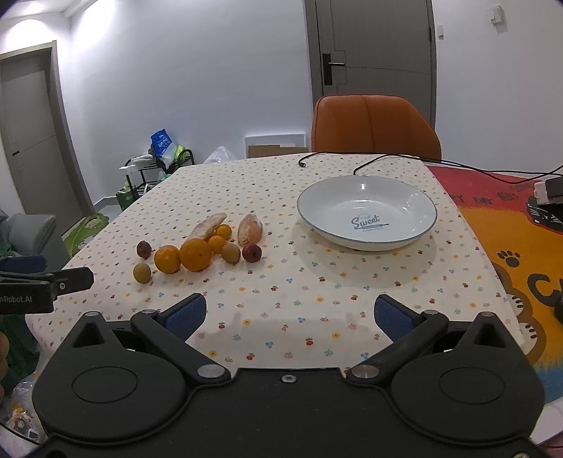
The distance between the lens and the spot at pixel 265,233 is 0.39m.
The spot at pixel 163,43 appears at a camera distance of 1.46m.
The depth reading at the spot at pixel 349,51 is 1.40m.
